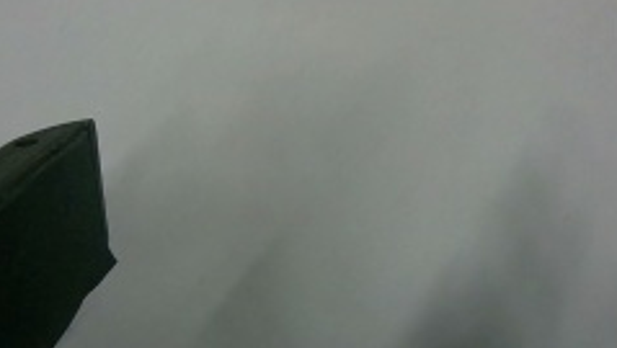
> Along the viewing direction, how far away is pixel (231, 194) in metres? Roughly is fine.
About 0.14 meters.
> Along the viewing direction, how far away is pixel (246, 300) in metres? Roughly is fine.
About 0.13 meters.
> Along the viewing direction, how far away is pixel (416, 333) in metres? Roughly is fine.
About 0.13 meters.
